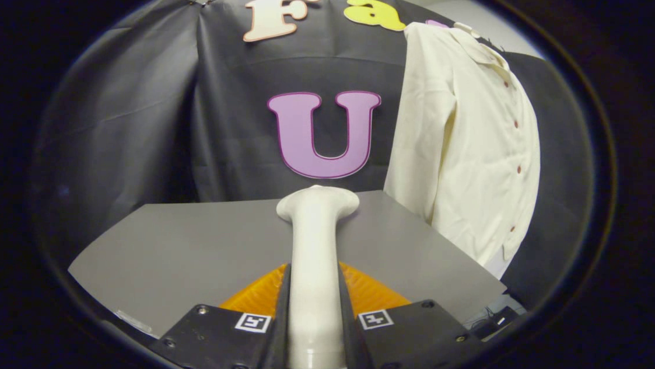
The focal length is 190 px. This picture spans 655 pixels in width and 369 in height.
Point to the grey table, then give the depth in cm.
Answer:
(183,244), 17.2 cm

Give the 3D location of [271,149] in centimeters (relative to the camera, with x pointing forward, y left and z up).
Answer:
(56.4, 17.2, 12.4)

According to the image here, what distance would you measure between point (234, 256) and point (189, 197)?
0.389m

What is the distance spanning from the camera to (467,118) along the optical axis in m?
0.189

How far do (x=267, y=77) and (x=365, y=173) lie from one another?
0.458 meters

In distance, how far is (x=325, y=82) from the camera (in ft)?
1.574

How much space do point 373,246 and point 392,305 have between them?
111 millimetres

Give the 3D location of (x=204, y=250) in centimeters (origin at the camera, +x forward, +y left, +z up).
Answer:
(17.0, 13.7, -8.5)

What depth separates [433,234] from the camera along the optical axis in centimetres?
20.7

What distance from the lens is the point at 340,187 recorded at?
24.49 inches

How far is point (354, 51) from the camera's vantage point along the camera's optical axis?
0.447 m

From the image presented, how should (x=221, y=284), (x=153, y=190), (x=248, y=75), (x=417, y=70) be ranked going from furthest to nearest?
(x=248, y=75), (x=153, y=190), (x=417, y=70), (x=221, y=284)

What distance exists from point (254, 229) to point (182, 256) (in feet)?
0.336

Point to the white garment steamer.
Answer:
(316, 250)

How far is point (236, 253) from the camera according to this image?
17.3cm

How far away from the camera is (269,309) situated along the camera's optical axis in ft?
0.252

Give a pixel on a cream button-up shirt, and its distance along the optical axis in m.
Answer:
(472, 139), 0.196 m

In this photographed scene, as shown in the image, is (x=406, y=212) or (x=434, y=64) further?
(x=406, y=212)

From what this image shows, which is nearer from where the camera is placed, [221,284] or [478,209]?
[221,284]

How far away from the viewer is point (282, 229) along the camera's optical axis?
229mm
